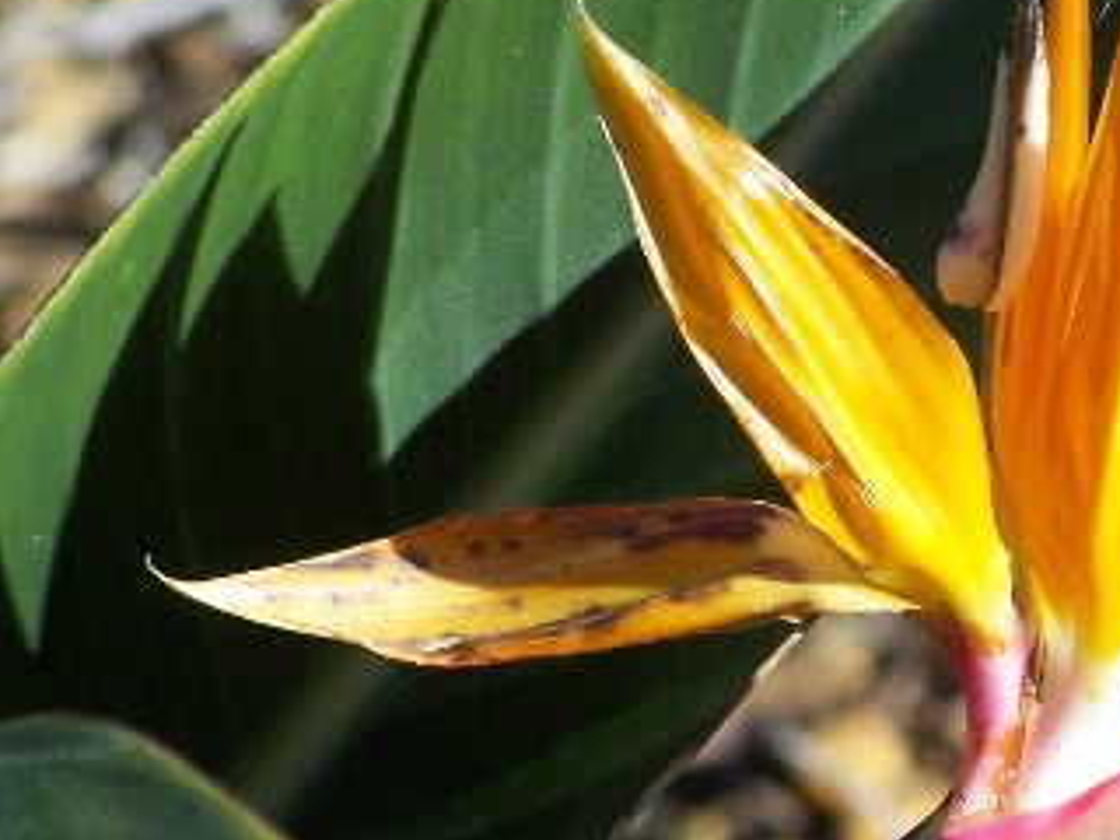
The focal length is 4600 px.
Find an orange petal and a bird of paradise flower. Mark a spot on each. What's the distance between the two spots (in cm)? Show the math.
Orange petal: pixel (554, 582), depth ~ 53.8 cm
Bird of paradise flower: pixel (1023, 516), depth ~ 54.8 cm
Gap in the image plane ~ 5.5 cm
Depth gap = 54.8 - 53.8 = 1.0 cm
Total distance = sqrt(gap in the image plane**2 + depth gap**2) = sqrt(5.5**2 + 1.0**2) = 5.6 cm
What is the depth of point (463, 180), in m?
0.628
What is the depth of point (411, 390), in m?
0.633
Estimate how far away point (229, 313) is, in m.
0.630
